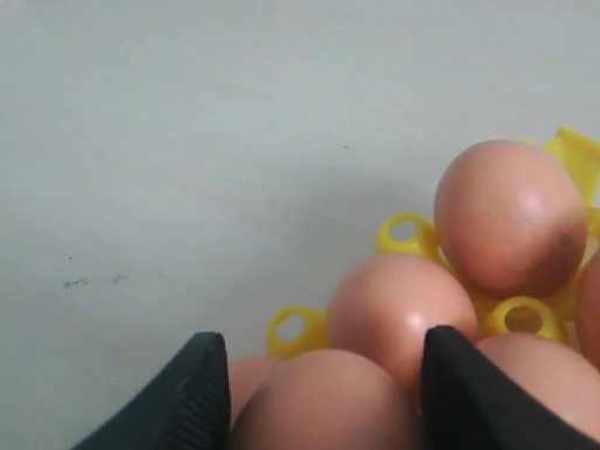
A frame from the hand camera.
Work out which of the spot at pixel (x=522, y=31) and the spot at pixel (x=475, y=349) is closer to the camera.
Answer:
the spot at pixel (x=475, y=349)
how far away is the brown egg at (x=325, y=436) from the camera in this shot
Answer:
9.2 centimetres
How far off is the spot at pixel (x=249, y=376) from whoever took this picture?
Answer:
13.5 centimetres
